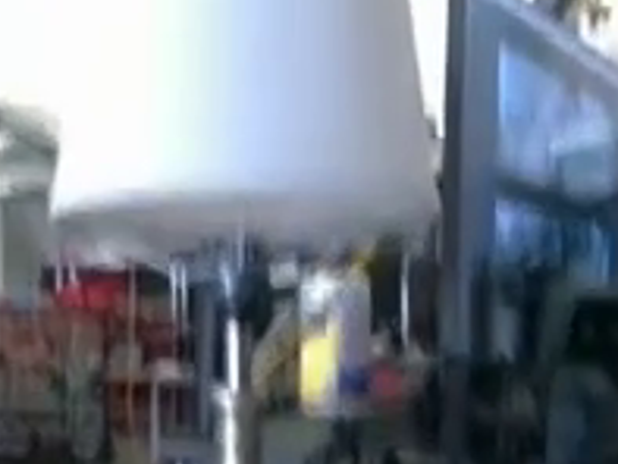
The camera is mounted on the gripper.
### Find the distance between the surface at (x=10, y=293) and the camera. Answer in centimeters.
About 491.3 centimeters.

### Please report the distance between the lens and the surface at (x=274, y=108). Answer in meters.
About 0.623 meters.

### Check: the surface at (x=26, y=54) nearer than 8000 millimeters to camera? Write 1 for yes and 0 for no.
1

